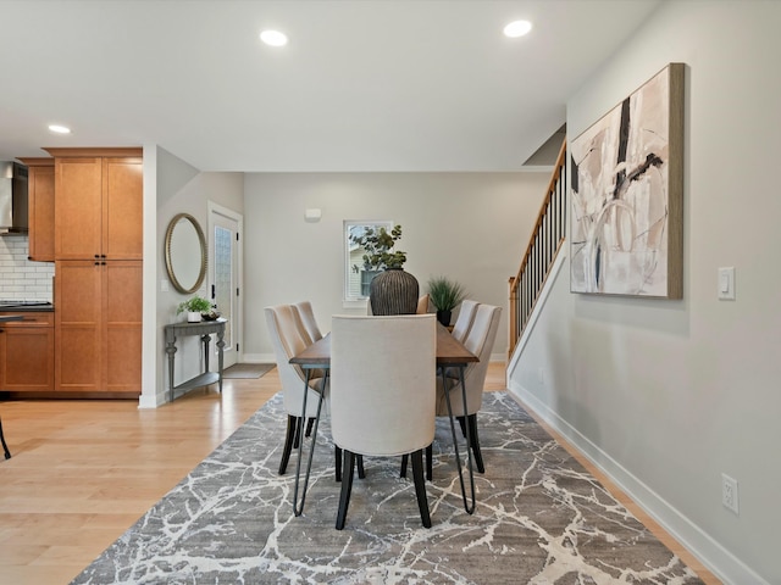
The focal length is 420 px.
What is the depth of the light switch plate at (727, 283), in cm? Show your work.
Endpoints: (726, 267), (727, 300)
Real size ≈ 12.6 cm
Size in pixels = √((727 - 726)² + (300 - 267)²) = 33 px
Depth = focal length · real size / size in pixels = 420 · 12.6 / 33 = 160.4 cm
